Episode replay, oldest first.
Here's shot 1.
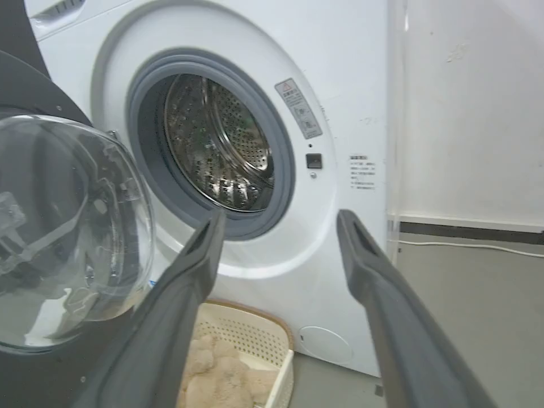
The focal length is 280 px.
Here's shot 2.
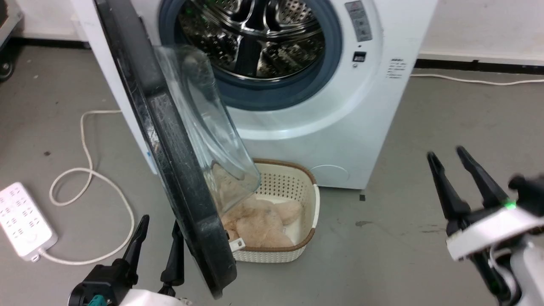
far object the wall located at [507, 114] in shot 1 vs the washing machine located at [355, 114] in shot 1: the wall
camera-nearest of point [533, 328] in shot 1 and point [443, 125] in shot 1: point [533, 328] in shot 1
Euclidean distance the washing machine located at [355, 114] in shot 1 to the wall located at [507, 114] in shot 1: 627 millimeters
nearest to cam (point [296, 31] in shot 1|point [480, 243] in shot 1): point [296, 31] in shot 1
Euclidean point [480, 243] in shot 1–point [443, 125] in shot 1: 394 millimeters
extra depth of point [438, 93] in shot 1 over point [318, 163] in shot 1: 334 millimeters
